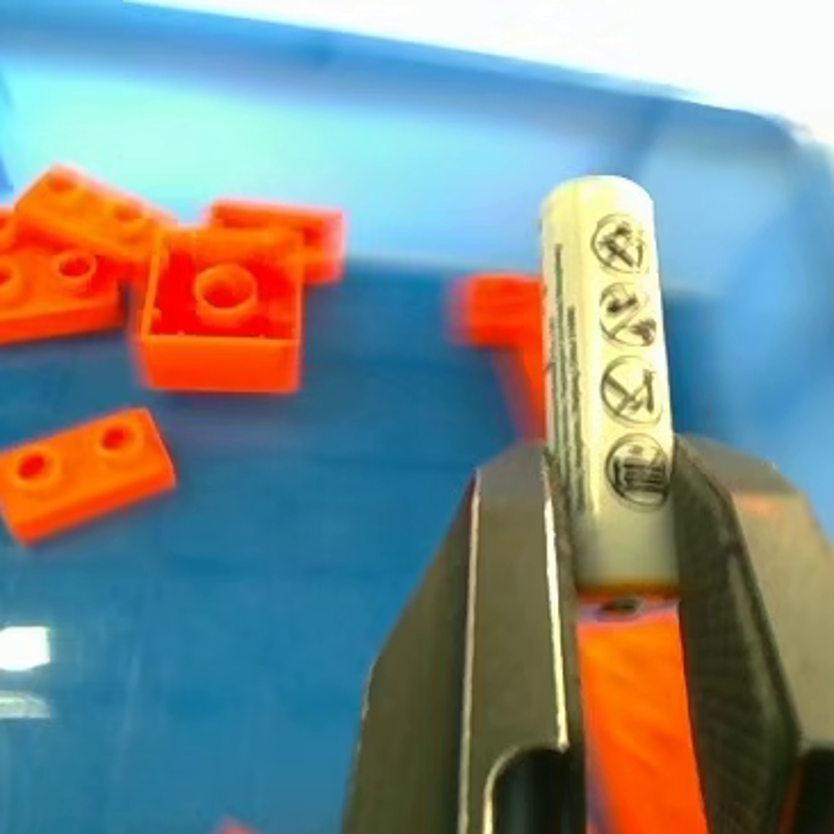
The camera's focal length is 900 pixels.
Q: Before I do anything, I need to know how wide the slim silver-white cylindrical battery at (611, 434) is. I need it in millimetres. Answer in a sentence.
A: Measured across, the slim silver-white cylindrical battery at (611, 434) comes to 13 mm.
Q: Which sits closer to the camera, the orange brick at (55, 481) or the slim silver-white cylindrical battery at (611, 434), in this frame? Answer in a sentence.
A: The nearer to the camera, of the orange brick at (55, 481) and the slim silver-white cylindrical battery at (611, 434), is the slim silver-white cylindrical battery.
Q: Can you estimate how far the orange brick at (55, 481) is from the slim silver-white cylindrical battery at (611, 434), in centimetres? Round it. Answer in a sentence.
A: A string stretched from the slim silver-white cylindrical battery at (611, 434) to the orange brick at (55, 481) would measure 12 cm.
